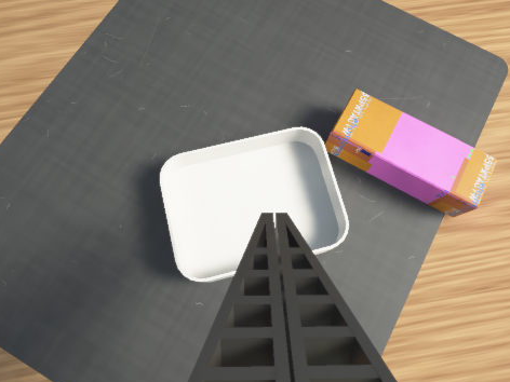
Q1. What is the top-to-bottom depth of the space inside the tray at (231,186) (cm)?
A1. 2

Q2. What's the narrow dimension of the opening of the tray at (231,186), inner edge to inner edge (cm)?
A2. 7

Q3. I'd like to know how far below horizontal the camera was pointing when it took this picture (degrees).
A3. 75

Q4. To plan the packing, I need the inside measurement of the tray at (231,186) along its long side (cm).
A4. 10

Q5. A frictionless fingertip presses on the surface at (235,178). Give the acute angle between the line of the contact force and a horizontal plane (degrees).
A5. 90

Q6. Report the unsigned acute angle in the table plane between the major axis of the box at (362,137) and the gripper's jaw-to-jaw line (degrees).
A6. 30

